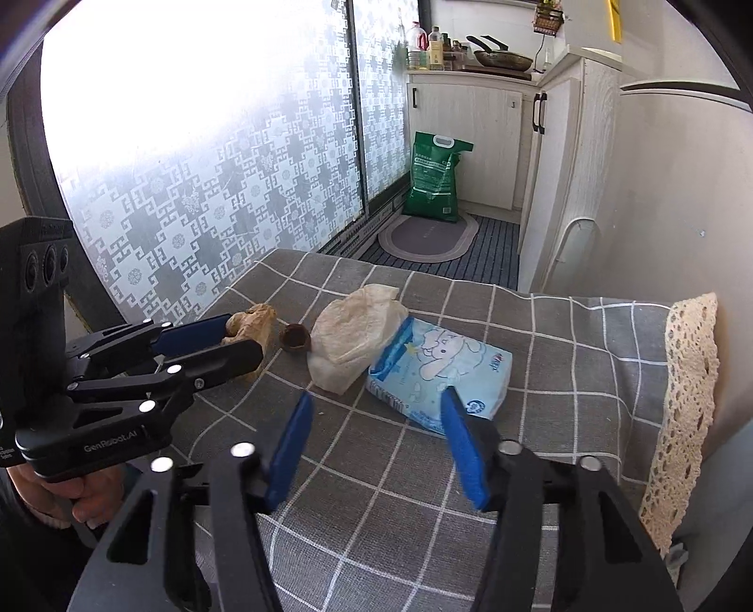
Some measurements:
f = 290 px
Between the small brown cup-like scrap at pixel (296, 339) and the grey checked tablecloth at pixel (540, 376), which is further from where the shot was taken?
small brown cup-like scrap

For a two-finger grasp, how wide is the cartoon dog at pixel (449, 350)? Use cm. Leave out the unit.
3.7

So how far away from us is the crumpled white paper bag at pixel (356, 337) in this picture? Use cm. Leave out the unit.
17.2

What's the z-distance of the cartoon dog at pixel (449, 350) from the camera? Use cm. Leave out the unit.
16.3

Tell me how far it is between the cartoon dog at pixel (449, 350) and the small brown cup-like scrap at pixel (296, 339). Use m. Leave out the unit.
0.101

